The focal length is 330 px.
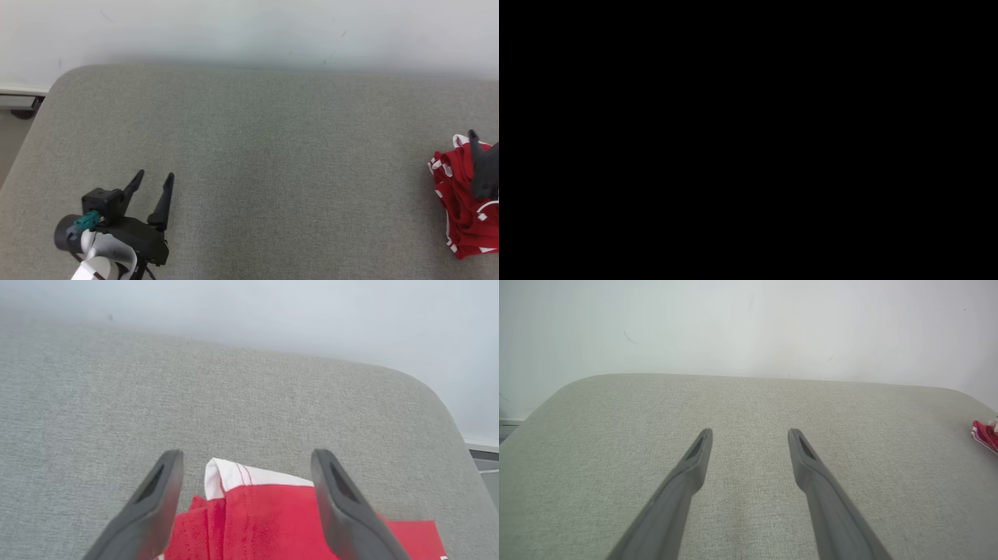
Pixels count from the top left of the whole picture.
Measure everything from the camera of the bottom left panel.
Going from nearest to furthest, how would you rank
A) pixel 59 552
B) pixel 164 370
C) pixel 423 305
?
pixel 59 552 → pixel 164 370 → pixel 423 305

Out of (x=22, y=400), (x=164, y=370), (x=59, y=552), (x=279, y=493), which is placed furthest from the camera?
(x=164, y=370)

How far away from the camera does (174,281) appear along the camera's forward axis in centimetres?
43.8

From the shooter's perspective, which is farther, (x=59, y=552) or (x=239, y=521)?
(x=59, y=552)

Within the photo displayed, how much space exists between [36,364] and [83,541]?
0.172 m

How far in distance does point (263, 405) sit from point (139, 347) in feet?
0.467

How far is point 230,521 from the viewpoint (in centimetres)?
15.8

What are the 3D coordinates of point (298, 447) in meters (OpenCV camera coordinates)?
(0.045, 0.025, 0.292)

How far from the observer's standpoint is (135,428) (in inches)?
10.49

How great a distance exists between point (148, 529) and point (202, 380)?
0.829ft

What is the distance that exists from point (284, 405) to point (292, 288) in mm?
208

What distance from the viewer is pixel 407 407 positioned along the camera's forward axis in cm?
37.4

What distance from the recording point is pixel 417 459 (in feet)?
1.056

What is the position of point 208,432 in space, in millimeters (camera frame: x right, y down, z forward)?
(-35, 11, 278)

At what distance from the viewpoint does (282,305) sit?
18.28 inches

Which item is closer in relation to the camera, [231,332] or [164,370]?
[164,370]

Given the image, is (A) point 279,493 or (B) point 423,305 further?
(B) point 423,305

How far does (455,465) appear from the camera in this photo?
0.335 m

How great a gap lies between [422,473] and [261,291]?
30.7 cm

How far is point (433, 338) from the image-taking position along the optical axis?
50.2 centimetres

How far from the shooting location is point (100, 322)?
0.490 m

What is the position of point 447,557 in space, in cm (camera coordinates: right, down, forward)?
(16.5, 11.4, 26.1)

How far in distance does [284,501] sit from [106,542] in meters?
0.118
